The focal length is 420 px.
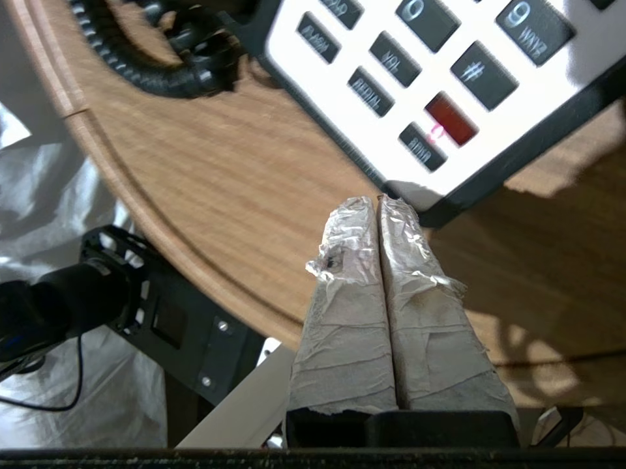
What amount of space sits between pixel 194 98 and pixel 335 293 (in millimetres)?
138

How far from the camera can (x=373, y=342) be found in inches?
3.24

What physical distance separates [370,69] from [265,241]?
125mm

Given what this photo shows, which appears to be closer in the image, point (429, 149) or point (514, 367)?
point (429, 149)

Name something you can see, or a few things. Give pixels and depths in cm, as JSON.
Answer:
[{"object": "phone", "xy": [506, 98], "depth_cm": 9.6}]

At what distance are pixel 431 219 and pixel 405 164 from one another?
20 mm

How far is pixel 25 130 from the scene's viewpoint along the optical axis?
503 mm

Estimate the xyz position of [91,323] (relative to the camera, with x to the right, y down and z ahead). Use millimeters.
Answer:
(-268, 108, 522)

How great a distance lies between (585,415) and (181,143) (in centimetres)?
22.0

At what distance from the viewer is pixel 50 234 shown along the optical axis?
65.3 centimetres

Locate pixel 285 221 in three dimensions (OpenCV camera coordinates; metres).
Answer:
(-0.013, -0.006, 0.206)

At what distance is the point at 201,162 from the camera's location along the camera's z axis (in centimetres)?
22.1

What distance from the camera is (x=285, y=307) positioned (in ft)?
0.773

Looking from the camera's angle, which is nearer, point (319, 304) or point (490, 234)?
point (319, 304)

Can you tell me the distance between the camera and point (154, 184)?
25.3cm

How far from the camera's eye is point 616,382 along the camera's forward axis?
0.141 meters

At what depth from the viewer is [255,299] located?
0.248 meters

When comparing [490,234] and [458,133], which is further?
[490,234]
